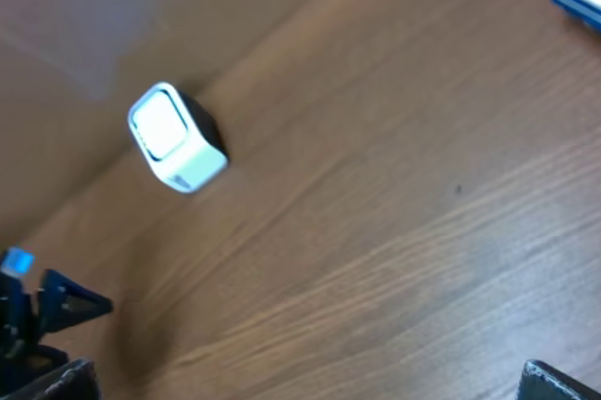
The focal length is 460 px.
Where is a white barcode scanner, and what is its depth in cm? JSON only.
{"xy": [173, 126], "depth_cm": 60.7}
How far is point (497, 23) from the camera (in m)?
0.478
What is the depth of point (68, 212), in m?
0.829
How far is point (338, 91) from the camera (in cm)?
56.6
